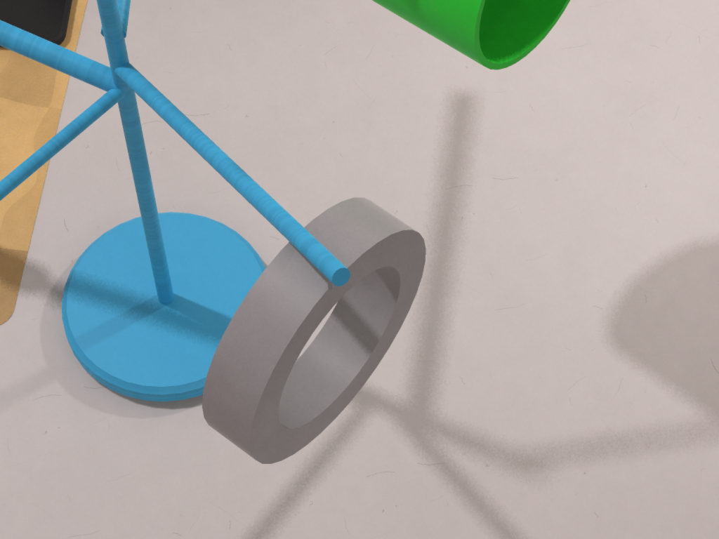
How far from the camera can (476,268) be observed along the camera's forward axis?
1.016 metres

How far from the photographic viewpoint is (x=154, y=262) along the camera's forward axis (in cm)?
95.3

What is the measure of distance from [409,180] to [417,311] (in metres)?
0.084

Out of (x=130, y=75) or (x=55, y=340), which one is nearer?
(x=130, y=75)

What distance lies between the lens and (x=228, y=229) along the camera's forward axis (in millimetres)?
1014

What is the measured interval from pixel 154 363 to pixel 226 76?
19.7cm

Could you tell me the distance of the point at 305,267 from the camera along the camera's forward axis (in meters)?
0.690

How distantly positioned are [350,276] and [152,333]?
304 millimetres

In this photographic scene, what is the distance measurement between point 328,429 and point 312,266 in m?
0.289

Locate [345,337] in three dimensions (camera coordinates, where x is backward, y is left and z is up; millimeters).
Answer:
(-775, 6, -28)

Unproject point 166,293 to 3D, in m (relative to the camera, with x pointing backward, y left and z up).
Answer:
(-0.981, 0.101, -0.013)

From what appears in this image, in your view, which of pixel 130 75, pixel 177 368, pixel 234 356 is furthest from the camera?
pixel 177 368

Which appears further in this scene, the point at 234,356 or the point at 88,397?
the point at 88,397

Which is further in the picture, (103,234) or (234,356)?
(103,234)

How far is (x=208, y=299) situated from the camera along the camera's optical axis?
0.992 m

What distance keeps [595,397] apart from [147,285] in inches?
9.55

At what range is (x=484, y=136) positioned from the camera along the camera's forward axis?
106.0cm

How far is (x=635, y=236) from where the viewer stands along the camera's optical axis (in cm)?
102.5

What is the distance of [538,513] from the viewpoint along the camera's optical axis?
94.3 cm

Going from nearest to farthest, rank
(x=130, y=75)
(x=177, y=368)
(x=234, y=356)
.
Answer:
(x=234, y=356) < (x=130, y=75) < (x=177, y=368)

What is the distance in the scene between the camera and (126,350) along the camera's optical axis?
97.7 centimetres

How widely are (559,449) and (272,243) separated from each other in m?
0.195

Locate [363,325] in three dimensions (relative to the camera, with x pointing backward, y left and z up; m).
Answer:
(-0.772, -0.002, -0.023)
